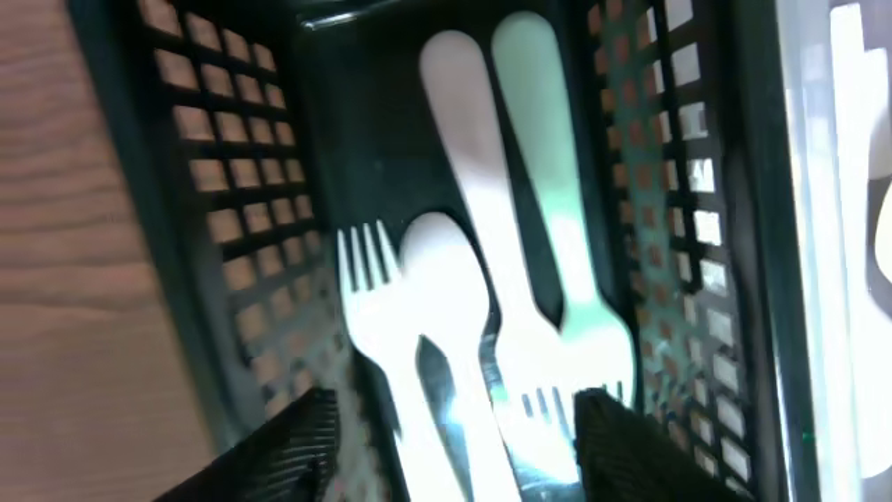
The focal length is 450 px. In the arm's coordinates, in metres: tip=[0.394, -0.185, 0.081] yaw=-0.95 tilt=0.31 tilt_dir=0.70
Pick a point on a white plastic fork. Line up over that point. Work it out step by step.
White plastic fork: at (379, 320)
Spot straight below the gripper: (451, 307)
Error right in the picture ≈ -0.027 m
Error up in the picture ≈ -0.005 m
Picture right, in the arm's axes = (cos(yaw), sin(yaw)) = (cos(-0.95), sin(-0.95)) = (0.582, -0.813)
Picture up, in the arm's axes = (-sin(yaw), cos(yaw)) = (0.813, 0.582)
Move = error right * picture right + error up * picture up = -0.027 * (0.582, -0.813) + (-0.005) * (0.813, 0.582) = (-0.020, 0.019) m
New position = tip + move = (0.394, -0.185) + (-0.020, 0.019) = (0.374, -0.166) m
Distance to move = sqrt((-0.020)^2 + 0.019^2) = 0.028 m
Lined up before the move (within 0.02 m)? 0.028 >= 0.02, so no
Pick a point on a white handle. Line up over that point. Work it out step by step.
White handle: at (453, 67)
Spot straight below the gripper: (451, 307)
Error right in the picture ≈ 0.000 m
Error up in the picture ≈ 0.089 m
Picture right, in the arm's axes = (cos(yaw), sin(yaw)) = (cos(-0.95), sin(-0.95)) = (0.582, -0.813)
Picture up, in the arm's axes = (-sin(yaw), cos(yaw)) = (0.813, 0.582)
Move = error right * picture right + error up * picture up = 0.000 * (0.582, -0.813) + 0.089 * (0.813, 0.582) = (0.072, 0.052) m
New position = tip + move = (0.394, -0.185) + (0.072, 0.052) = (0.466, -0.133) m
Distance to move = sqrt(0.072^2 + 0.052^2) = 0.089 m
Lined up before the move (within 0.02 m)? 0.089 >= 0.02, so no
